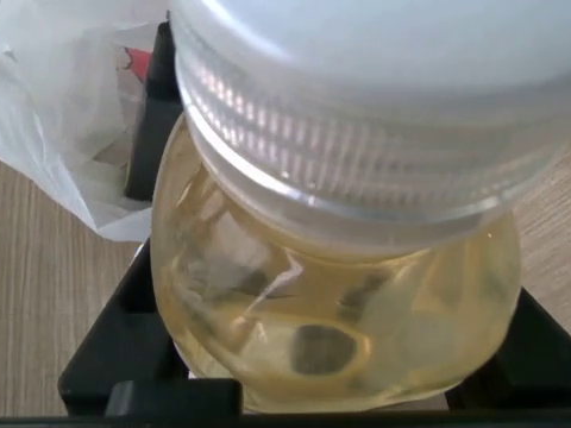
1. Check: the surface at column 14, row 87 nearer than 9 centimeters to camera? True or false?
False
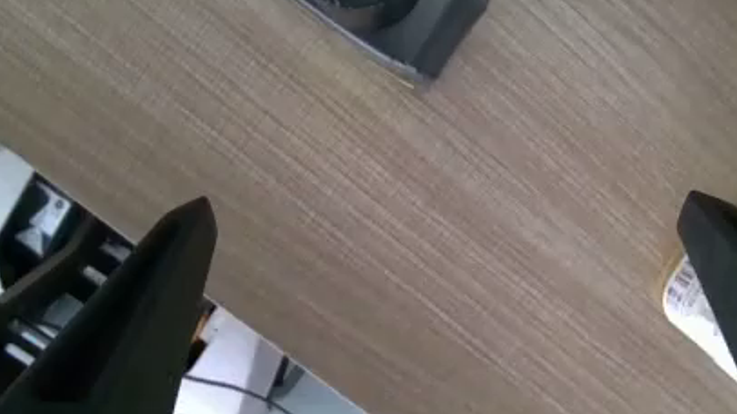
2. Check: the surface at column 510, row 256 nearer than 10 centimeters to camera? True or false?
False
